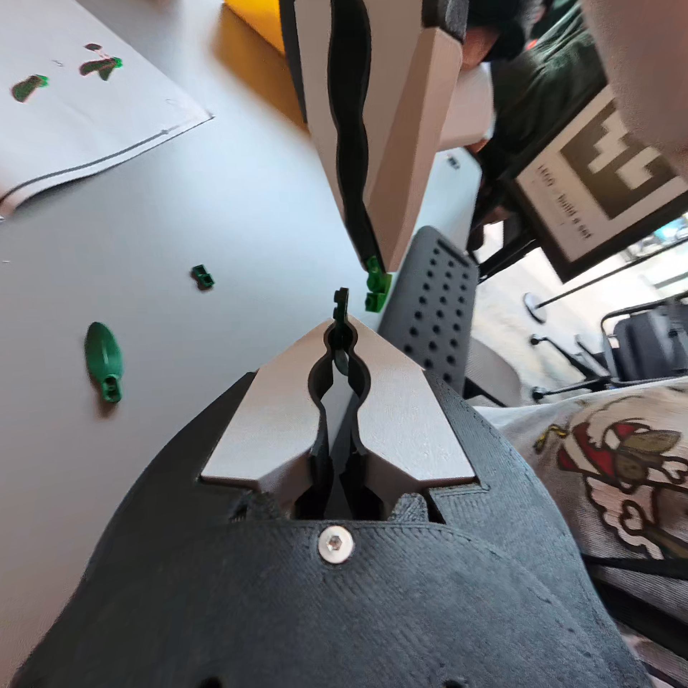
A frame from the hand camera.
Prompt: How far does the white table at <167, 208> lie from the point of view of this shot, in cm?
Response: 21.6 centimetres

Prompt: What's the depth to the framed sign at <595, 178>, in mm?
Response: 430 millimetres

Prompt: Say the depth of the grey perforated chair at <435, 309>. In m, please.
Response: 0.292 metres

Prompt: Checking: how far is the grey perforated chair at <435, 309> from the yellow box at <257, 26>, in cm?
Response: 40.8 centimetres

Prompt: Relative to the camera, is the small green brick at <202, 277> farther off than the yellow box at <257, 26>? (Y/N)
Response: N

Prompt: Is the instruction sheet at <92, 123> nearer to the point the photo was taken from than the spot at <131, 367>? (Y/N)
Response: N

